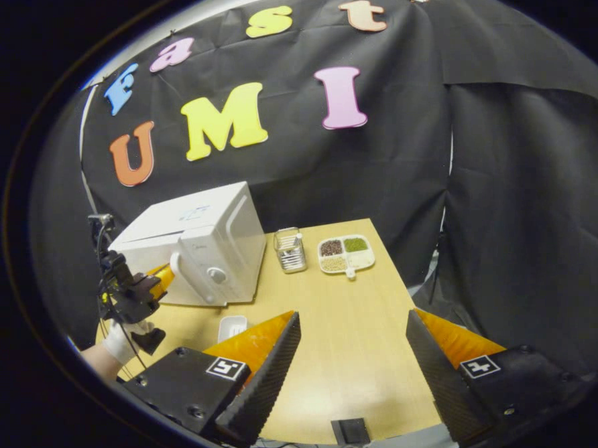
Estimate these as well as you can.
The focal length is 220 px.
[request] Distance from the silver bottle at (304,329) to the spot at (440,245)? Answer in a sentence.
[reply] This photo doesn't show any silver bottle.
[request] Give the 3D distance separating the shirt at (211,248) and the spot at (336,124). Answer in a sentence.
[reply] This photo doesn't show any shirt.
[request] The light wooden table at (342,347) — depth? Answer in a sentence.
[reply] Measured from the camera, the light wooden table at (342,347) is 35.5 cm away.
